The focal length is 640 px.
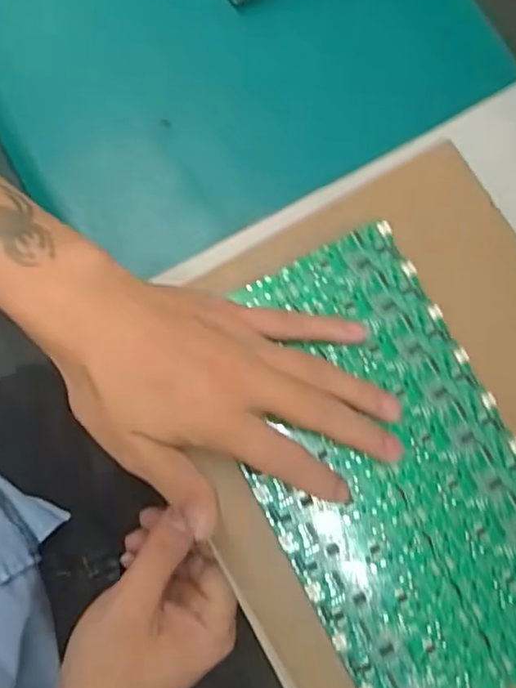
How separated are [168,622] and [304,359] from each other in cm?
15.2

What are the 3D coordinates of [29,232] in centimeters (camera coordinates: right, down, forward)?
(-11.0, -5.3, 31.3)

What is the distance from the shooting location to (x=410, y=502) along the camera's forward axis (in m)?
0.336

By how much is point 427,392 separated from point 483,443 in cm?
4.0

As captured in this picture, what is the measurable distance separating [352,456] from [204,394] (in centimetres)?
9.2

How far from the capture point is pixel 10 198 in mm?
322

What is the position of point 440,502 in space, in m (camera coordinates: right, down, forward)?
(0.096, 0.084, 0.335)

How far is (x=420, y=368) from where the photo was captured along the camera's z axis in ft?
1.155

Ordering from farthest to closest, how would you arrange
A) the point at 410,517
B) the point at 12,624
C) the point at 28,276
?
1. the point at 12,624
2. the point at 410,517
3. the point at 28,276

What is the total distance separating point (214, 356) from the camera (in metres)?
0.312

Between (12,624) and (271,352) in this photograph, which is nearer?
(271,352)

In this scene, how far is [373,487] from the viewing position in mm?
338

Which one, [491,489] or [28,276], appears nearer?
[28,276]

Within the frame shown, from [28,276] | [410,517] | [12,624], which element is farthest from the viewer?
[12,624]

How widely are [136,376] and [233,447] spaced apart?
5.7 cm

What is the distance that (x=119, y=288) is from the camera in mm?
309

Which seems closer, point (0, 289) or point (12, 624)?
point (0, 289)

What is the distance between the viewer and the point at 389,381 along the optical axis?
0.351 m

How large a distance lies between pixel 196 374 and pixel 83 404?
0.056 metres

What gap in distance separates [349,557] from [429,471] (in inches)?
2.44

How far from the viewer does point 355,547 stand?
0.332m

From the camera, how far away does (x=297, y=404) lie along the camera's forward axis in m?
0.320

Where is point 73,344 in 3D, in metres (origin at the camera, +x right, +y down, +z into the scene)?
(-0.086, 0.000, 0.303)
